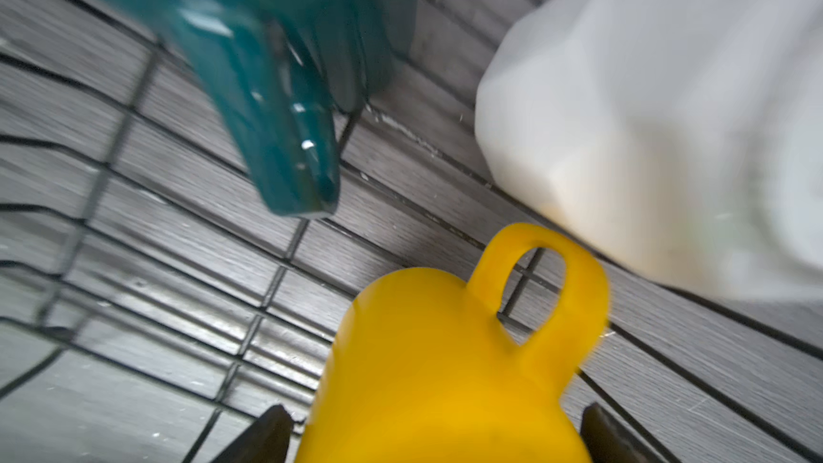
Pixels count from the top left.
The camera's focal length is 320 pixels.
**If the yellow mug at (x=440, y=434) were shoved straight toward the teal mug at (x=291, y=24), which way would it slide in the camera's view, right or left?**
left

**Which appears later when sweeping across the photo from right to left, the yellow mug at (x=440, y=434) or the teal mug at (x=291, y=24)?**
the teal mug

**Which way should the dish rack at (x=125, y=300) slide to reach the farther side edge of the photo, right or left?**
right

